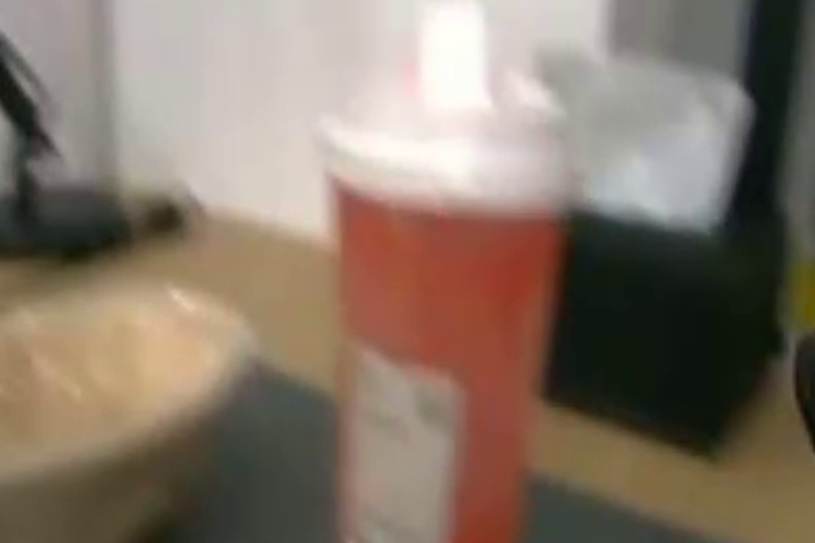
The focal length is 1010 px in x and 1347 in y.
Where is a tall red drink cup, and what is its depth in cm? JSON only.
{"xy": [450, 174], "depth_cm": 30.0}
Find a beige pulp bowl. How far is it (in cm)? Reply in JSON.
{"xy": [88, 397], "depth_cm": 55.4}
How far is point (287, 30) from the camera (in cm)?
93.4
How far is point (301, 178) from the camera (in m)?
0.952
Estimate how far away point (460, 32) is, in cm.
33.5
